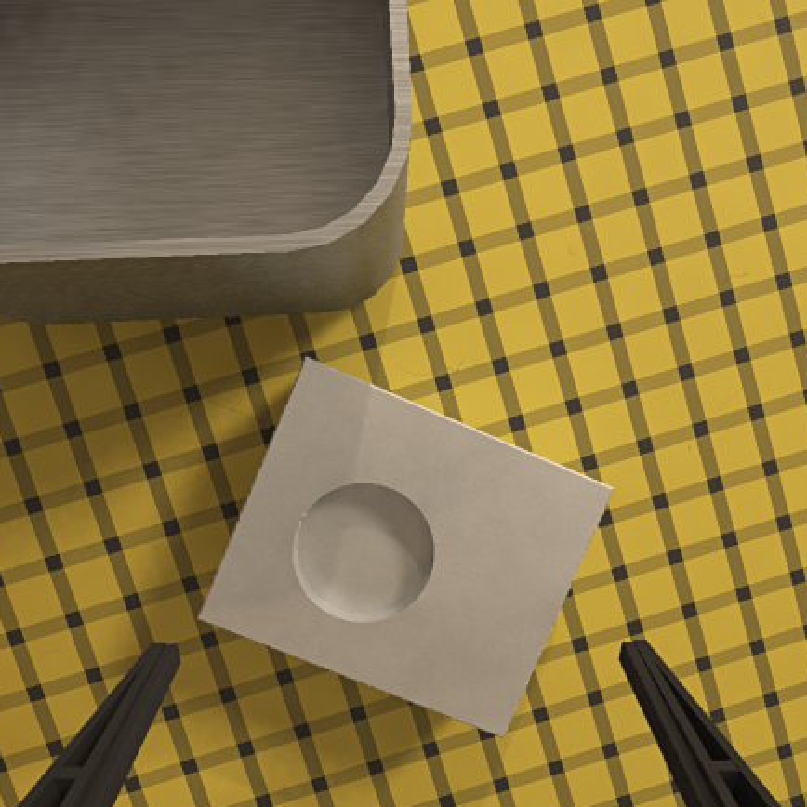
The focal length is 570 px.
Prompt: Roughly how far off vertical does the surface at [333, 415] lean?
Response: Approx. 90 degrees

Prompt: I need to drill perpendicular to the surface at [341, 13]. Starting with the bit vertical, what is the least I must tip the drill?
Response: Approx. 0 degrees

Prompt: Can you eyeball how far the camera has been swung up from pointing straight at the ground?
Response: Approx. 1 degree

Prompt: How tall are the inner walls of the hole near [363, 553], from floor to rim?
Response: Approx. 0.6 cm

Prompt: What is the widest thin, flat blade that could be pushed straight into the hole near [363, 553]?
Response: Approx. 3.3 cm

